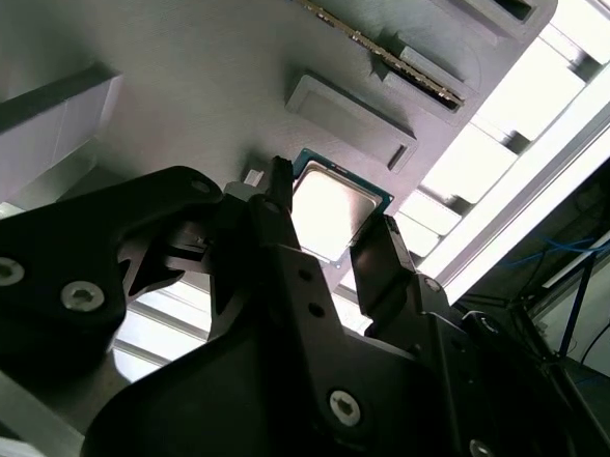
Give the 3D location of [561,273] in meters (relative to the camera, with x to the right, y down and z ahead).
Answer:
(0.610, 0.106, 0.972)

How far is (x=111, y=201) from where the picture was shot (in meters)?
0.089

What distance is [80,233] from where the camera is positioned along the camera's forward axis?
0.077 metres

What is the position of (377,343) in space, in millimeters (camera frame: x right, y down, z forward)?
(16, 25, 89)

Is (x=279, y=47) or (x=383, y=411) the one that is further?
(x=279, y=47)

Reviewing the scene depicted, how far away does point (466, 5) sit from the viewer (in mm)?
146

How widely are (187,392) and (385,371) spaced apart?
40mm

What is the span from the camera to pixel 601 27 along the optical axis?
6.67 inches

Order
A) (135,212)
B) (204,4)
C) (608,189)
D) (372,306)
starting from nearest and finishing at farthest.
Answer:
(135,212) → (372,306) → (204,4) → (608,189)

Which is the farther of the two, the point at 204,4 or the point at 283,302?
the point at 204,4

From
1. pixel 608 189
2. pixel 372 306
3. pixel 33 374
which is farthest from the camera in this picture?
pixel 608 189

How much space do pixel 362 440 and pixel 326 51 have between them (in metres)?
0.151

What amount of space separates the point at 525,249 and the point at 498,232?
45.36 inches

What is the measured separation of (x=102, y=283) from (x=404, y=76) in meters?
0.129

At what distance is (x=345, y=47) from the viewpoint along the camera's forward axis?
0.551 ft

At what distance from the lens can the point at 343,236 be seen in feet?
0.506

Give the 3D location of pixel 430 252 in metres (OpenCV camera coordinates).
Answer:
(0.070, 0.013, 0.230)

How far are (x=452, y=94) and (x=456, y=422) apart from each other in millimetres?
122

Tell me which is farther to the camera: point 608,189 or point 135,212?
point 608,189

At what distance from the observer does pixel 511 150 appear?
0.198 meters

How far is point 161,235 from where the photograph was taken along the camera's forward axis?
101mm

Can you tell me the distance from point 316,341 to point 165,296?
20.2 centimetres

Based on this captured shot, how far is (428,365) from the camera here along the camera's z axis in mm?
87
